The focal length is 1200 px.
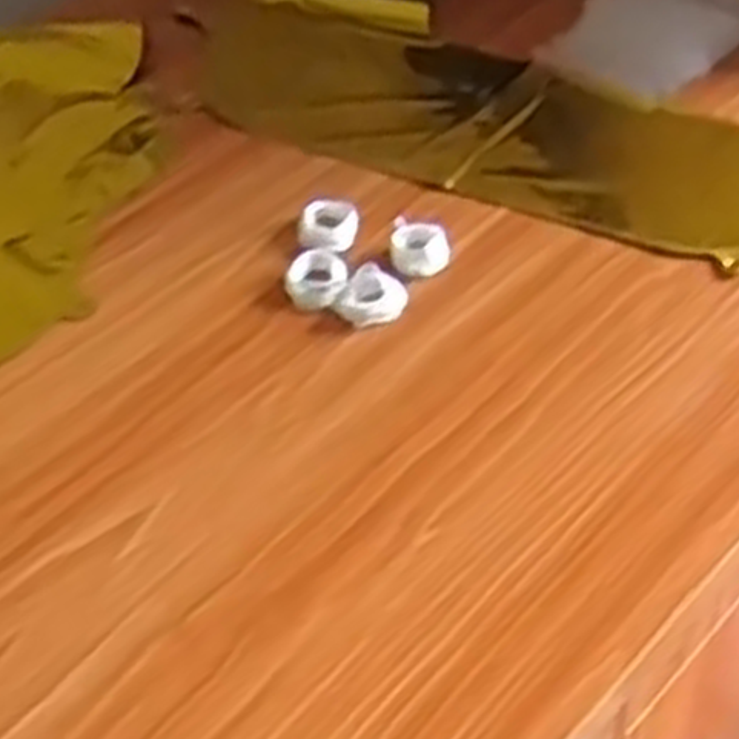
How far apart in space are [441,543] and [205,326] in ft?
0.554

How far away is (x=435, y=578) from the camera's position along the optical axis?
0.467 meters

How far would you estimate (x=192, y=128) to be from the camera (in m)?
0.692

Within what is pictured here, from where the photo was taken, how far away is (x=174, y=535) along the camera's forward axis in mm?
491

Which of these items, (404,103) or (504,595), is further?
(404,103)

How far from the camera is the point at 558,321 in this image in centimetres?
55.7

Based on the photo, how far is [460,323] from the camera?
564 millimetres

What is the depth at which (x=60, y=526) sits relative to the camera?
19.70 inches

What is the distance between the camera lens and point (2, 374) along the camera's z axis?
568 millimetres

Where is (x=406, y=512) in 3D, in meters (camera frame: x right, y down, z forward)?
(0.015, 0.059, 0.491)

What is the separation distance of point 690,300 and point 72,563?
0.302 metres

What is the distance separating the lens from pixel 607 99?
0.698 metres

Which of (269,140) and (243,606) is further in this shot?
(269,140)

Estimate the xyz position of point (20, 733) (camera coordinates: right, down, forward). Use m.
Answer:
(-0.125, 0.131, 0.431)

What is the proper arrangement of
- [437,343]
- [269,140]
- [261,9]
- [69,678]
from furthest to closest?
[261,9] > [269,140] > [437,343] > [69,678]

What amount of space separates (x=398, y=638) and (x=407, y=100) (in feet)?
1.191

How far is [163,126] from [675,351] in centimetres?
32.1

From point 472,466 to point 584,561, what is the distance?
0.218 ft

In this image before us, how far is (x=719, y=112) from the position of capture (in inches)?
26.66

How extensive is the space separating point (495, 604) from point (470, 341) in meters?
0.142

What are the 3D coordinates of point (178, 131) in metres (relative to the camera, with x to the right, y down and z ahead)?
(-0.104, -0.129, 0.693)

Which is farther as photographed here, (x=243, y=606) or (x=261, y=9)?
(x=261, y=9)

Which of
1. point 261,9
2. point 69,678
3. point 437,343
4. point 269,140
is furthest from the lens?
point 261,9
